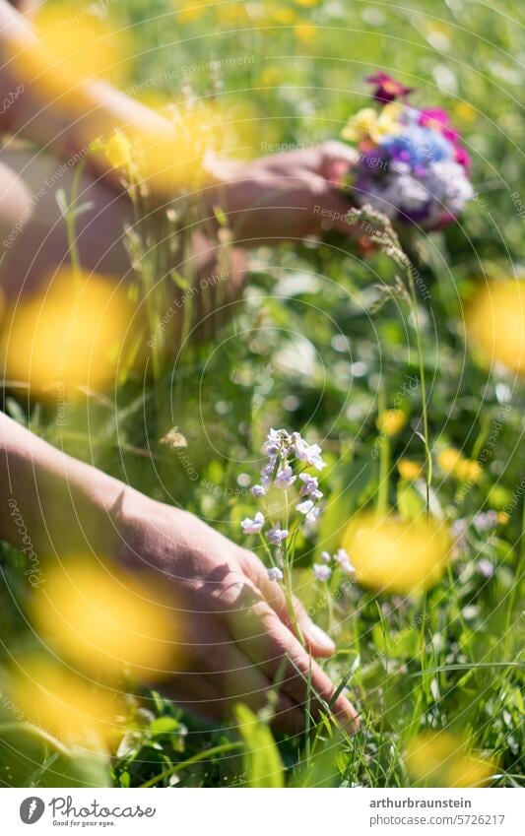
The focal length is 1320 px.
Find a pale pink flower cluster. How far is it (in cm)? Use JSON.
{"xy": [284, 479], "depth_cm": 68.2}
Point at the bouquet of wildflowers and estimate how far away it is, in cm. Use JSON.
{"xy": [408, 160], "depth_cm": 90.5}
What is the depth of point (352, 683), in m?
0.74
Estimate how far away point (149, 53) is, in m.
1.19
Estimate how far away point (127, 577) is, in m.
0.73
